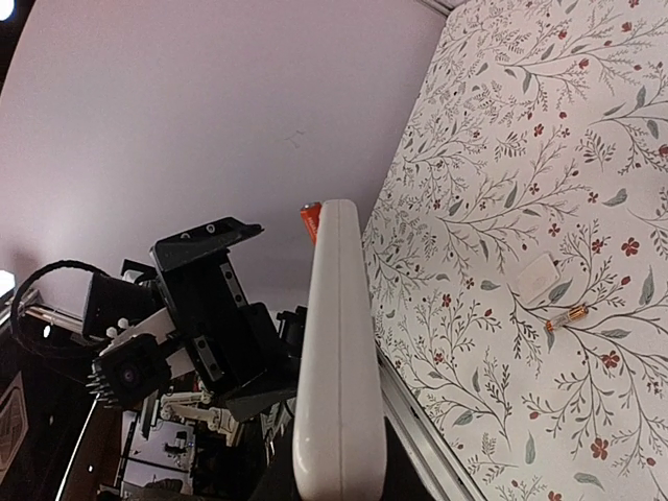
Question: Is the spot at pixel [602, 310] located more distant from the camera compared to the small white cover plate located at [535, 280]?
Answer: No.

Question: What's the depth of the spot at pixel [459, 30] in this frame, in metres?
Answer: 0.610

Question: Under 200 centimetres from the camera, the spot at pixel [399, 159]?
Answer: Yes.

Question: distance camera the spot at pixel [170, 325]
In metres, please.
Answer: 0.242

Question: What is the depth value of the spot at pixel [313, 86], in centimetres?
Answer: 71.2

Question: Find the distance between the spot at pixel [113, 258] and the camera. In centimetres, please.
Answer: 70.2

